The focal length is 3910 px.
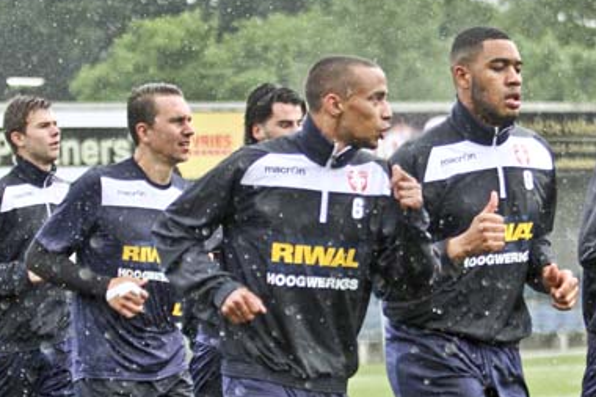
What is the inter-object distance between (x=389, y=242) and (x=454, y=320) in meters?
0.52

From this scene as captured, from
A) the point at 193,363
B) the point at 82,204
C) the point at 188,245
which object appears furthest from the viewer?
the point at 193,363

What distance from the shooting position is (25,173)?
1877 cm

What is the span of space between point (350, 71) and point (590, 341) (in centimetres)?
197

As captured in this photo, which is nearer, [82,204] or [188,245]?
[188,245]

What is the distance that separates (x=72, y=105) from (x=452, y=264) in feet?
155

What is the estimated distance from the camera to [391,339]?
14122 millimetres

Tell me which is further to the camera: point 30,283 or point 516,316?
point 30,283

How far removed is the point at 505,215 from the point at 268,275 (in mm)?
1237

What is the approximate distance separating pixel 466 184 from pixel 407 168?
0.73ft

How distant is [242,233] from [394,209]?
54 cm

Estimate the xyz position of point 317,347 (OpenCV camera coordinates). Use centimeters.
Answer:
(7, 51, 1330)

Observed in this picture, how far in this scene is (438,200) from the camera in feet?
46.5

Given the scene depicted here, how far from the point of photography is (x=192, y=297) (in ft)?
42.7

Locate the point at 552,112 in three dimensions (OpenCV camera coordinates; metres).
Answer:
(4.54, -1.54, 69.63)

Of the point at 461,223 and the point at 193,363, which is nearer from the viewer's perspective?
the point at 461,223

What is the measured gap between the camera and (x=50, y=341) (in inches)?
752

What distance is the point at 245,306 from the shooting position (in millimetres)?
12623

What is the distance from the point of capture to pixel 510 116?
14.1 meters

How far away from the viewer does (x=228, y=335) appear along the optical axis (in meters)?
13.4

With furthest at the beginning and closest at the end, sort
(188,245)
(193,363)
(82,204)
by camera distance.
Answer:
1. (193,363)
2. (82,204)
3. (188,245)

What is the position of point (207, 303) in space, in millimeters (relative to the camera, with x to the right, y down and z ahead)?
(-299, 348, 12970)

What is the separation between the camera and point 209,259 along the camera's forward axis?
43.2 ft
